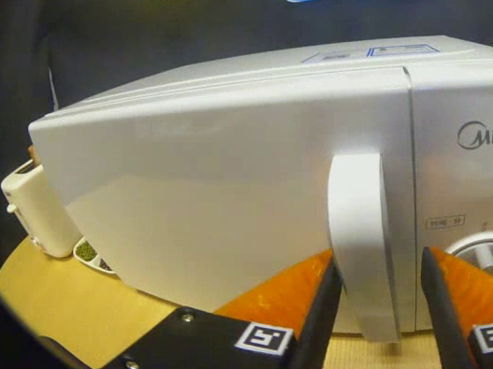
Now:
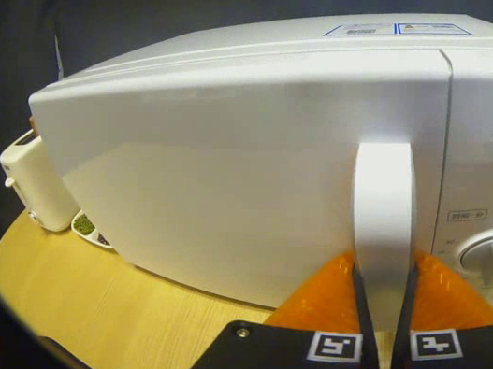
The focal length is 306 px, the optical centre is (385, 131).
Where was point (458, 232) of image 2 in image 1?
[439, 239]
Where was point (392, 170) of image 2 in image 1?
[362, 180]
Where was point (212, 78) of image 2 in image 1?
[202, 103]
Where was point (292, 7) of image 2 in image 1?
[278, 38]
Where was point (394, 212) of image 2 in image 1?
[366, 222]
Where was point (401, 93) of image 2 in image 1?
[370, 109]
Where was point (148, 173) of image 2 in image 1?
[146, 195]
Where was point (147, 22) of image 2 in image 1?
[139, 56]
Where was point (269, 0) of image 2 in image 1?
[256, 31]
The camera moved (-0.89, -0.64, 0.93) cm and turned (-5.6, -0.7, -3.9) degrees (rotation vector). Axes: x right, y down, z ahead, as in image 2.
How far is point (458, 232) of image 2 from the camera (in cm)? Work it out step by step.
In image 1: (439, 239)
Lens distortion: too large to triangulate
Depth by eye: about 13.7 cm
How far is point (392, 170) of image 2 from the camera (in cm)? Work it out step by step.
In image 1: (362, 180)
Lens distortion: too large to triangulate
Depth by eye: about 10.6 cm
